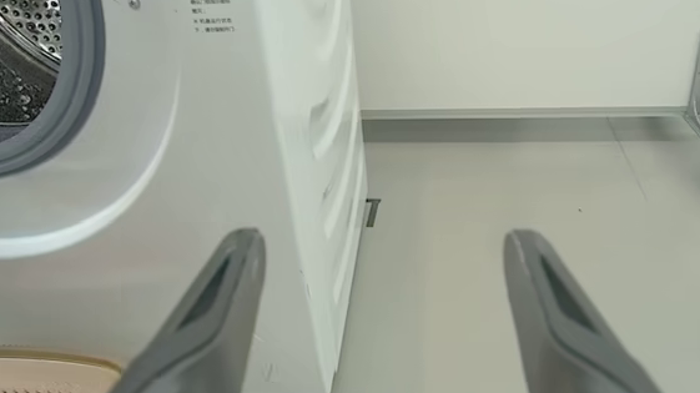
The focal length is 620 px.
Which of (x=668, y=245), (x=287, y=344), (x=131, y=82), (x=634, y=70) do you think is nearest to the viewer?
(x=131, y=82)

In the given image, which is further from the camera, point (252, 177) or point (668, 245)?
point (668, 245)

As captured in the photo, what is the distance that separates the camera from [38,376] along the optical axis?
1.921 feet

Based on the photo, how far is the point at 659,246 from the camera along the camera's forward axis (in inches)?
33.29

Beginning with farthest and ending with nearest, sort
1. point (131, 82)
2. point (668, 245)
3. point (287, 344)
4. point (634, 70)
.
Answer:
point (634, 70)
point (668, 245)
point (287, 344)
point (131, 82)

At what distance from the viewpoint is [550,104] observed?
111.0 cm

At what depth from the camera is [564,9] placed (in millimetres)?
1014

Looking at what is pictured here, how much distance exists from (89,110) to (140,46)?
78 millimetres

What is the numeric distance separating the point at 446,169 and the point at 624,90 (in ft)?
1.141

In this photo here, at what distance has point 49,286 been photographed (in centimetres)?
58.2

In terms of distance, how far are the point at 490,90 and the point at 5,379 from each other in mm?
863

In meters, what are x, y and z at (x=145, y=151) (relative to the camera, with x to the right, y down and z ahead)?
(-0.169, -0.037, 0.504)

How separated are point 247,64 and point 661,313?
1.925 feet

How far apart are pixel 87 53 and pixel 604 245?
0.706m

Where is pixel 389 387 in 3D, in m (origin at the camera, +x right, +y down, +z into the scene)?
(0.042, 0.210, 0.678)

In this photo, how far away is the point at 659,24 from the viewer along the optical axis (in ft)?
3.312

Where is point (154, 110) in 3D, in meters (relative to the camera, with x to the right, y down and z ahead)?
(-0.155, -0.068, 0.482)

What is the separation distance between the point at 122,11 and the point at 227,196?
159 mm

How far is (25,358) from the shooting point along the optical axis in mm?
582

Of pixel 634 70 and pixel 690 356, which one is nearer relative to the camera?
pixel 690 356

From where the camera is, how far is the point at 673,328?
712 millimetres

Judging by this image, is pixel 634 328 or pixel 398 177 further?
pixel 398 177

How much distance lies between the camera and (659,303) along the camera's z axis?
750 millimetres
